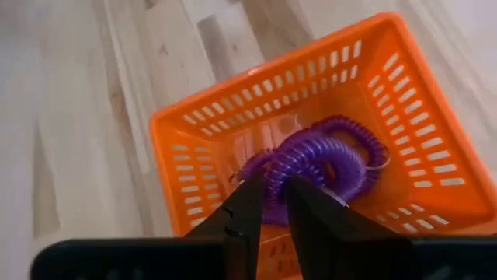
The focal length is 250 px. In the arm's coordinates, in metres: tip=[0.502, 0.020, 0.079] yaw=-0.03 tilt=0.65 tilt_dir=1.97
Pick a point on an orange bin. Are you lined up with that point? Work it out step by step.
Orange bin: pixel (404, 101)
Where the gripper would land if it went straight down: (298, 190)
Offset right in the picture ≈ 0.066 m
Offset up in the picture ≈ 0.047 m
Picture right, in the arm's axes = (cos(yaw), sin(yaw)) = (cos(-0.03), sin(-0.03)) = (1.000, -0.030)
Picture up, in the arm's axes = (-sin(yaw), cos(yaw)) = (0.030, 1.000)
Move = offset right * picture right + offset up * picture up = 0.066 * (1.000, -0.030) + 0.047 * (0.030, 1.000) = (0.067, 0.045) m
New position = tip + move = (0.502, 0.020) + (0.067, 0.045) = (0.569, 0.065) m
Distance to move = sqrt(0.067^2 + 0.045^2) = 0.081 m
Lined up (within 0.02 m)? 0.081 >= 0.02, so no
